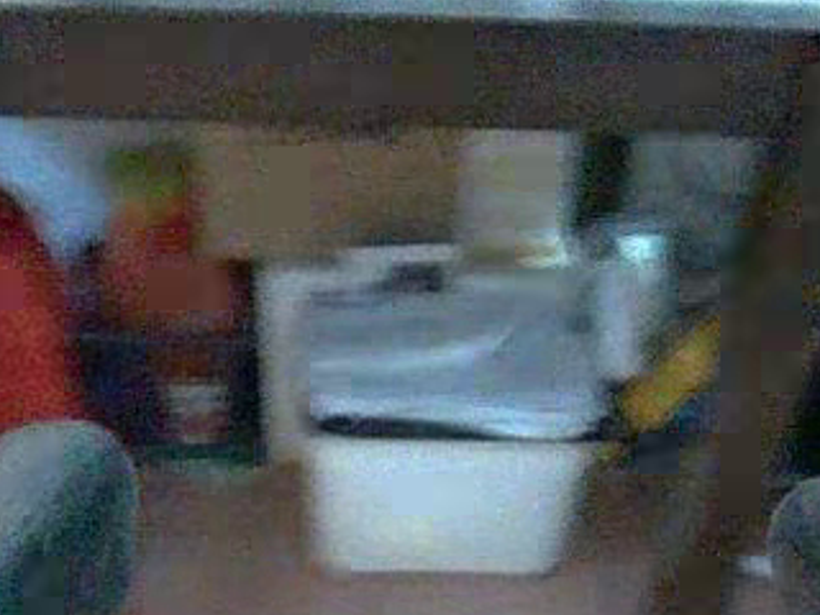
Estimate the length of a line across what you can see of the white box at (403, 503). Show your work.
Physical span ≈ 28.6 cm
Endpoints: (308, 500), (577, 511)
Span in the image = √((577 - 308)² + (511 - 500)²) = 269 px
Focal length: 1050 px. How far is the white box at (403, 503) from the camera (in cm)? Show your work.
Distance from the camera = focal length × physical span / span in the image = 1050 × 28.6 / 269 = 111.6 cm
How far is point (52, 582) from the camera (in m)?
0.08
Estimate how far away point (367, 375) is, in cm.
103.0
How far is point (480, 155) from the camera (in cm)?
114.8
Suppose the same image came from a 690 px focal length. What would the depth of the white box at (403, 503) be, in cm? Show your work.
Distance from the camera = focal length × physical span / span in the image = 690 × 28.6 / 269 = 73.4 cm
